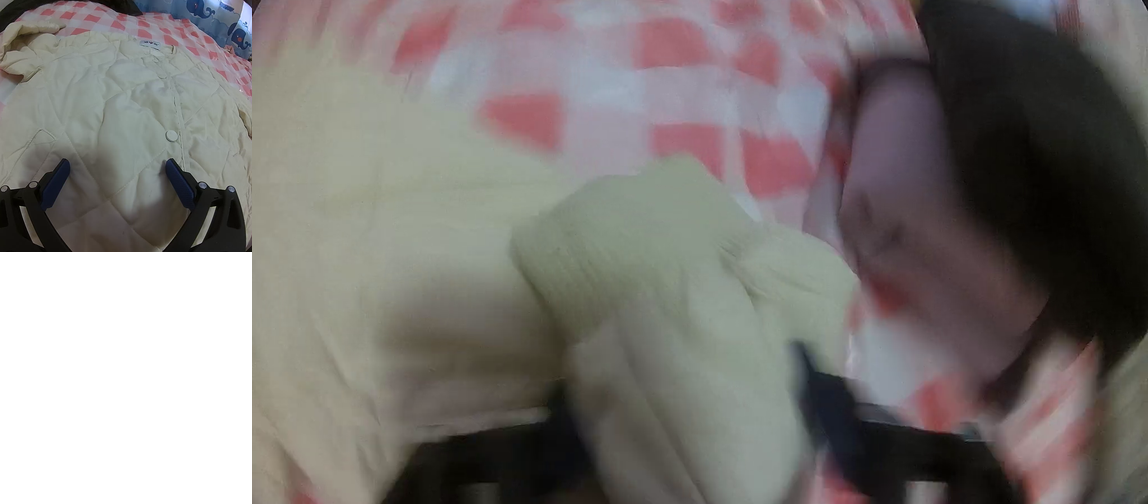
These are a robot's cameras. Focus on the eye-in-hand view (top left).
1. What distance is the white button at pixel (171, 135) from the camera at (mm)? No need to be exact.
131
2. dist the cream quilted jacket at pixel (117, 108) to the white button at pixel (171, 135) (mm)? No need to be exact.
72
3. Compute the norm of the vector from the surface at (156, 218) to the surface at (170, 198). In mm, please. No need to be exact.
25
